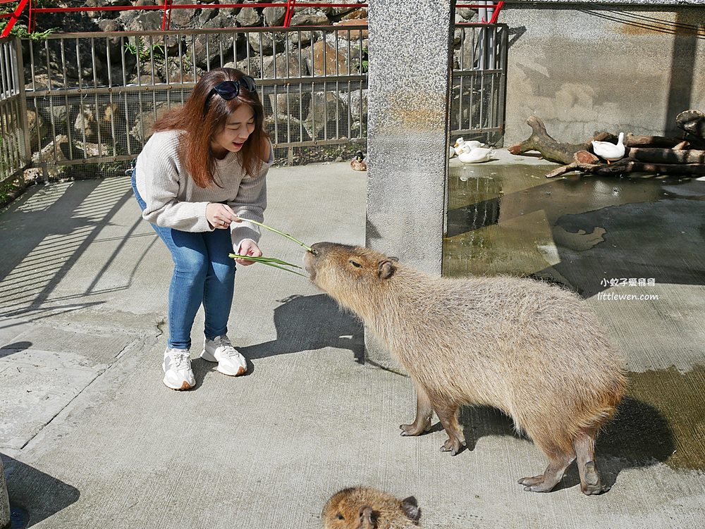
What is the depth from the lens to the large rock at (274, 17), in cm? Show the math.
Opposite edges: (262, 13), (286, 13)
True span parallel to the image plane ≈ 31.5 cm
Span in pixels = 286 - 262 = 24 px
Focal length ≈ 760 px
Depth = focal length · true span / span in pixels = 760 · 31.5 / 24 = 997.5 cm
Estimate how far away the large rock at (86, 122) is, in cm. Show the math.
Opposite edges: (85, 104), (85, 137)
True span parallel to the image plane ≈ 32.1 cm
Span in pixels = 137 - 104 = 33 px
Depth = focal length · true span / span in pixels = 760 · 32.1 / 33 = 739.3 cm
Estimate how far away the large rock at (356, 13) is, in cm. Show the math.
Opposite edges: (341, 17), (367, 15)
True span parallel to the image plane ≈ 37.1 cm
Span in pixels = √((367 - 341)² + (17 - 15)²) = 26 px
Depth = focal length · true span / span in pixels = 760 · 37.1 / 26 = 1084.5 cm
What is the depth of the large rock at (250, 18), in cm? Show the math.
Opposite edges: (235, 17), (261, 17)
True span parallel to the image plane ≈ 35.8 cm
Span in pixels = 261 - 235 = 26 px
Depth = focal length · true span / span in pixels = 760 · 35.8 / 26 = 1046.5 cm
